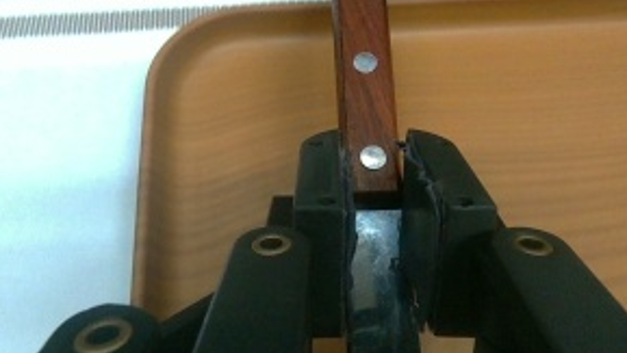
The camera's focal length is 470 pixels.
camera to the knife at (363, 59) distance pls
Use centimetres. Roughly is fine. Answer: 10 cm.
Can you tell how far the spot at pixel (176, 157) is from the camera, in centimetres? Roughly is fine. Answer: 15 cm.
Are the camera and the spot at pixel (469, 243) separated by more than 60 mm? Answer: Yep.
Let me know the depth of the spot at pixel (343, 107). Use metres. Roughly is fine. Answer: 0.10 m.
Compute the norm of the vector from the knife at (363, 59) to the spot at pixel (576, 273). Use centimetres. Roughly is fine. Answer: 6 cm.
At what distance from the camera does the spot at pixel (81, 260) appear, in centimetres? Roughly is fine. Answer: 14 cm.
